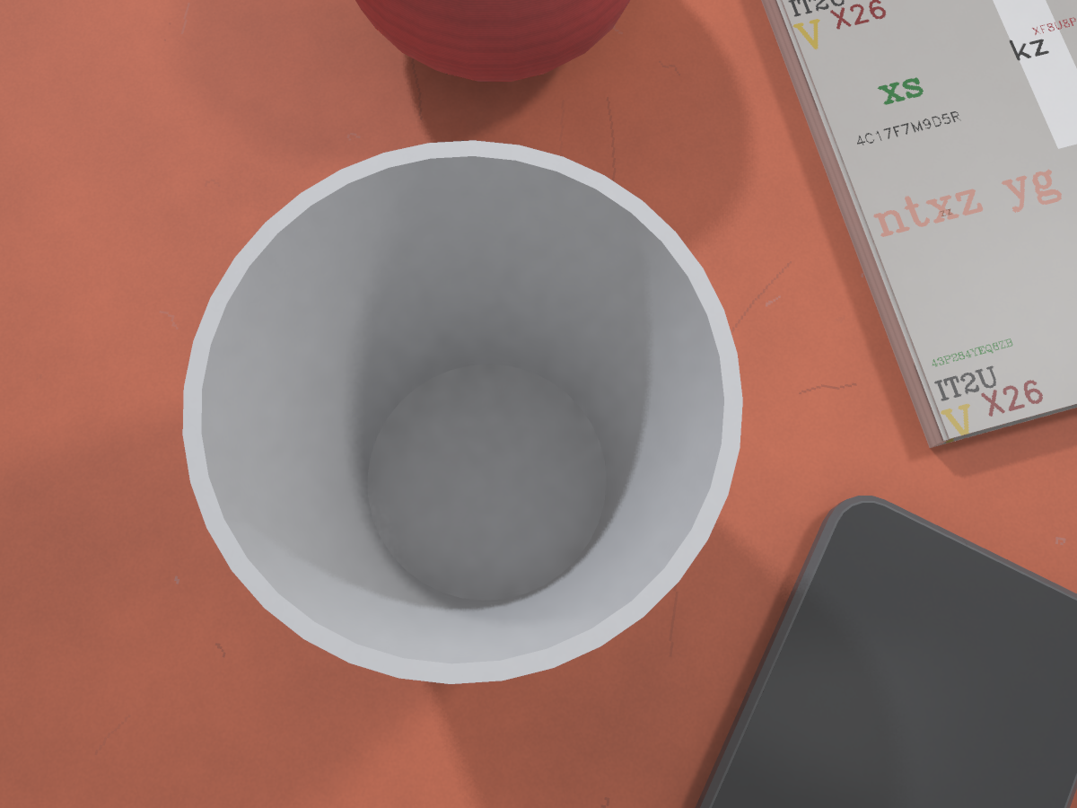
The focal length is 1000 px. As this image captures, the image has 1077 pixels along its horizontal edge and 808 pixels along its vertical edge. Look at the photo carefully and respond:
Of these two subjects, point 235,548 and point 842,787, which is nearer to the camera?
point 235,548

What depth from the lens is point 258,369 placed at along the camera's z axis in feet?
0.596

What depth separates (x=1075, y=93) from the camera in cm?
26.1

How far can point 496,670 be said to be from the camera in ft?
0.500

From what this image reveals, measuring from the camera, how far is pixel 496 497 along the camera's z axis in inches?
9.48

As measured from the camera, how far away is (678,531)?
16.5 centimetres

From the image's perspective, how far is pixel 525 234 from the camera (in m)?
0.193

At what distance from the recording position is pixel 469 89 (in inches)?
10.71

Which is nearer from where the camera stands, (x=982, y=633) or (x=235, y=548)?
(x=235, y=548)

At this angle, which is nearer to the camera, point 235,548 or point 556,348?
point 235,548

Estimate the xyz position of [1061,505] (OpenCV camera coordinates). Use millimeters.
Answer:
(128, 25, 245)

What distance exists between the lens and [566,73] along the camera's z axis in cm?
27.3

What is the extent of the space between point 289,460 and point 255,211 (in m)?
0.095

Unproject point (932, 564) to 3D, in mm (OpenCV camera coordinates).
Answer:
(92, 37, 233)

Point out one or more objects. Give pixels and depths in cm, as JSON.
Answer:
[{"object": "cup", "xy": [462, 412], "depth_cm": 24.6}]

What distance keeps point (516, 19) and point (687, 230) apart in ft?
0.234
